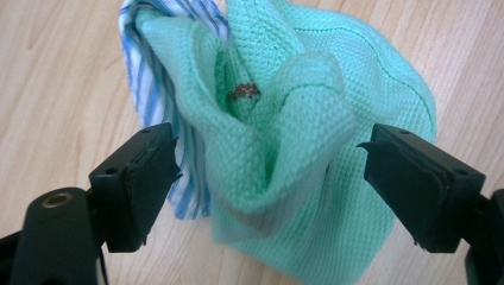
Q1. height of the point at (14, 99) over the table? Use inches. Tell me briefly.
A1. Measured up from the table, the point at (14, 99) is at 0.0in.

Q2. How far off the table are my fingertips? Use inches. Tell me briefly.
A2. The tool tip's height over the table is 1.3in.

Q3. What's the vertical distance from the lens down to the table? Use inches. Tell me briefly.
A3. The camera is 5.7in above the table.

